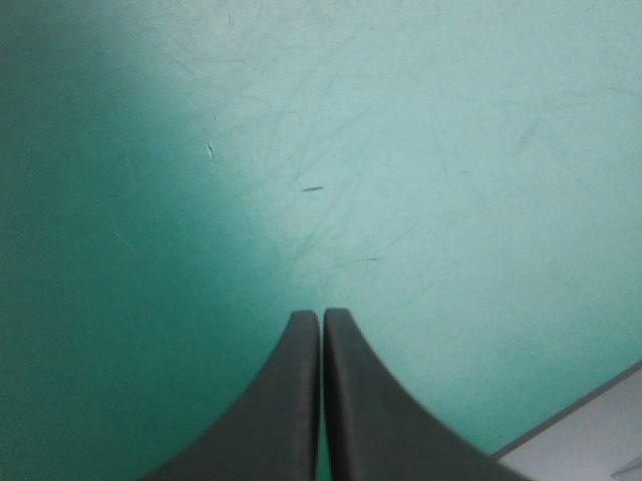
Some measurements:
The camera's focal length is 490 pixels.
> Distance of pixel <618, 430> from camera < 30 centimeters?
Yes
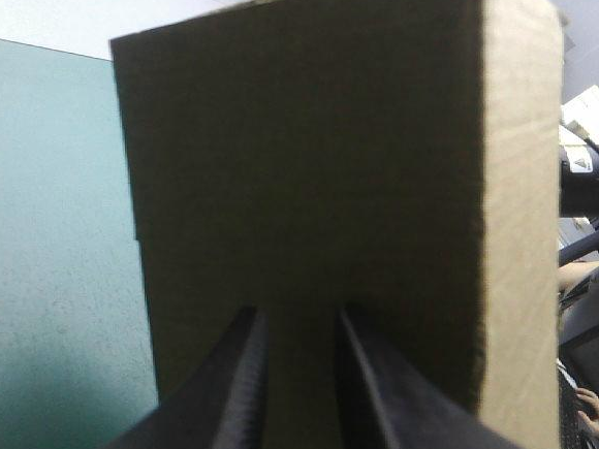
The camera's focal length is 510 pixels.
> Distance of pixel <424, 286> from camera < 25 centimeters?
Yes
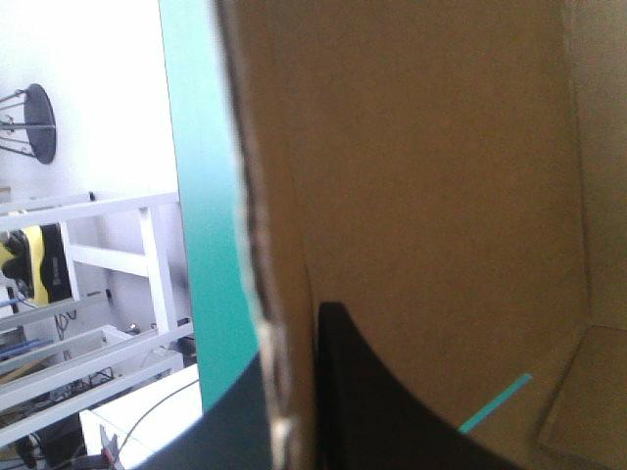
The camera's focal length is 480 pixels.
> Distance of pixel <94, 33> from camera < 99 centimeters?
No
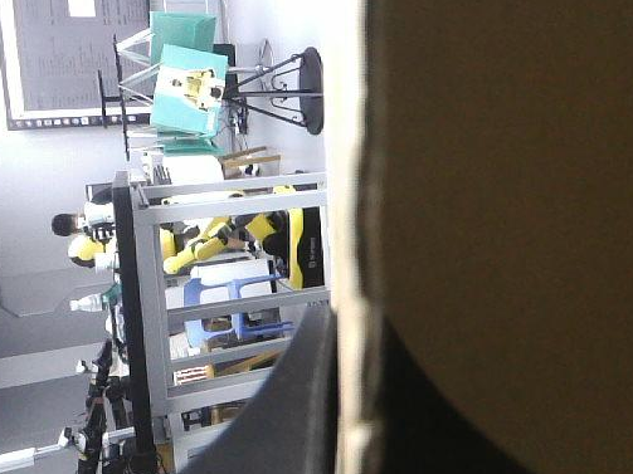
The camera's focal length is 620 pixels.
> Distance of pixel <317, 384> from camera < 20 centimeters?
Yes
